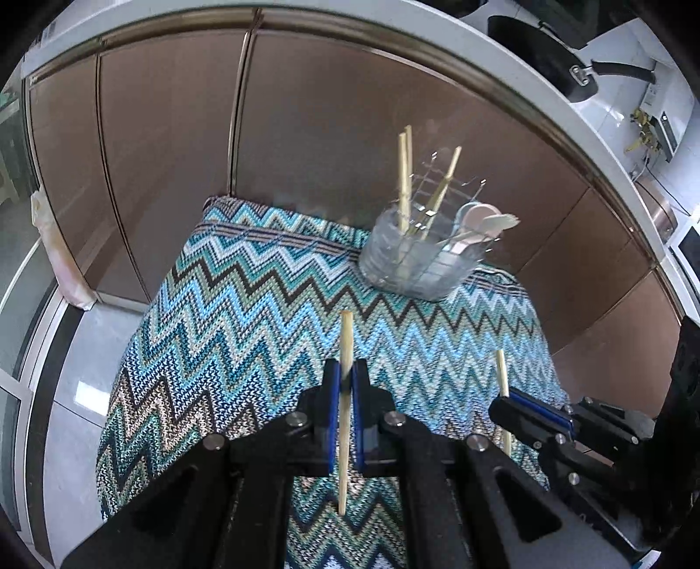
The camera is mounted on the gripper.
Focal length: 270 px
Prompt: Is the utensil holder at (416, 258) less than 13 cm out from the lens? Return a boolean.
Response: False

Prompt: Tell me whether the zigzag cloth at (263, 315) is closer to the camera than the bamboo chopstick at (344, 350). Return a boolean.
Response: False

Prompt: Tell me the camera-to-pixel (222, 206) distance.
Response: About 34.7 cm

